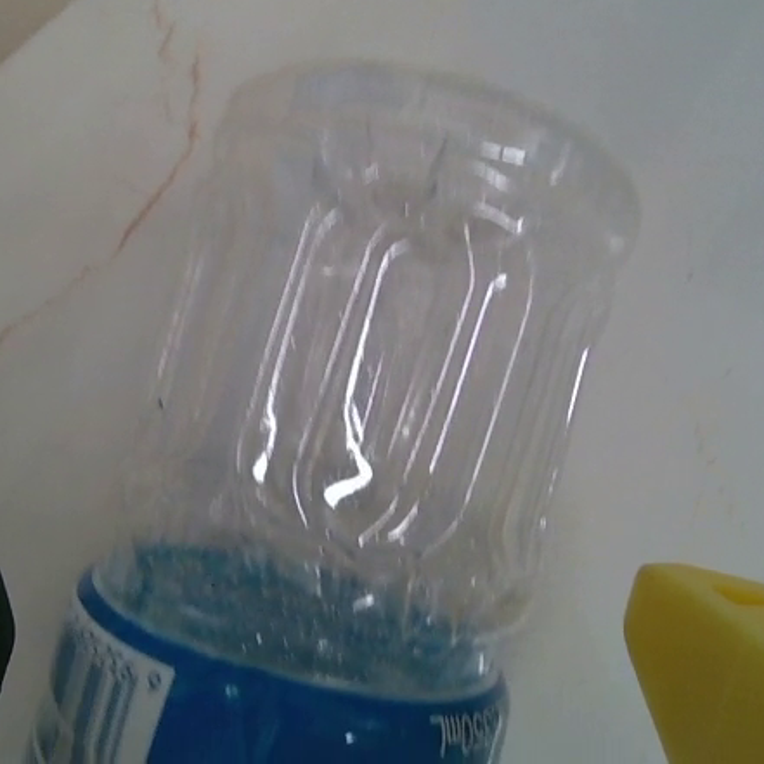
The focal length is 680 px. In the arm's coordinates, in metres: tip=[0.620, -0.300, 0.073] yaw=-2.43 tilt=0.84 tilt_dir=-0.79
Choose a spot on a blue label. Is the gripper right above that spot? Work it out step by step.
Blue label: at (137, 695)
Spot straight below the gripper: (317, 600)
Gap right in the picture ≈ -0.018 m
Gap up in the picture ≈ -0.011 m
Picture right, in the arm's axes = (cos(yaw), sin(yaw)) = (cos(-2.43), sin(-2.43)) = (-0.757, -0.653)
Picture up, in the arm's axes = (-sin(yaw), cos(yaw)) = (0.653, -0.757)
Move = gap right · picture right + gap up · picture up = -0.018 · (-0.757, -0.653) + (-0.011) · (0.653, -0.757) = (0.006, 0.020) m
Goal = tip + move = (0.620, -0.300) + (0.006, 0.020) = (0.626, -0.280) m
Distance to move = √(0.006² + 0.020²) = 0.021 m
Lined up (within 0.02 m)? 0.021 ≥ 0.02, so no
